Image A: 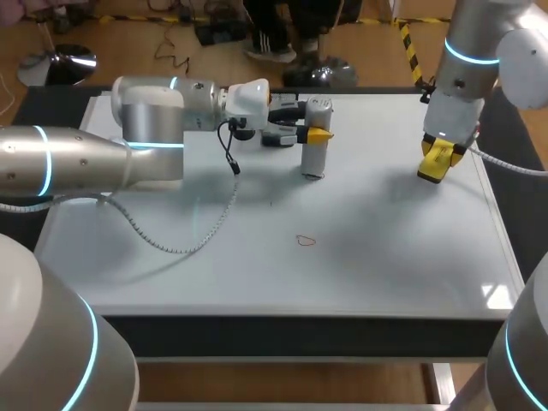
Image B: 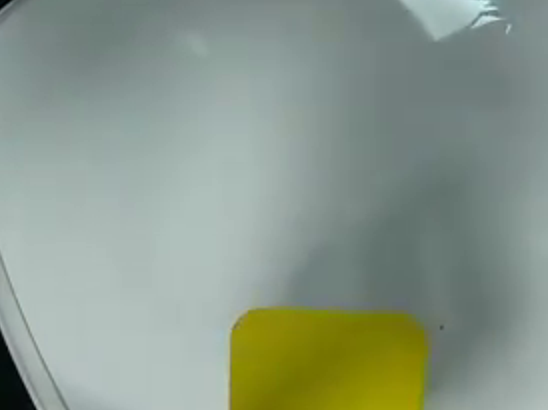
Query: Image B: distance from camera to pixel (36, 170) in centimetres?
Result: 19 centimeters
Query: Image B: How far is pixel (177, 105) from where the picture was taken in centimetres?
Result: 19 centimeters
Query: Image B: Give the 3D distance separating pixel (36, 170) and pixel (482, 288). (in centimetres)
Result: 21 centimeters
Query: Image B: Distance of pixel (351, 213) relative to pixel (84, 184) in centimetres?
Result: 12 centimeters
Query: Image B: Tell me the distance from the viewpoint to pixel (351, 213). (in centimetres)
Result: 17 centimeters
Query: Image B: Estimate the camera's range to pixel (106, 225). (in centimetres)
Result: 18 centimeters
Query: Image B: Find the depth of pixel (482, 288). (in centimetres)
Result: 15 centimeters
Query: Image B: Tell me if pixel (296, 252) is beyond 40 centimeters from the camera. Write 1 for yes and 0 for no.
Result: 0
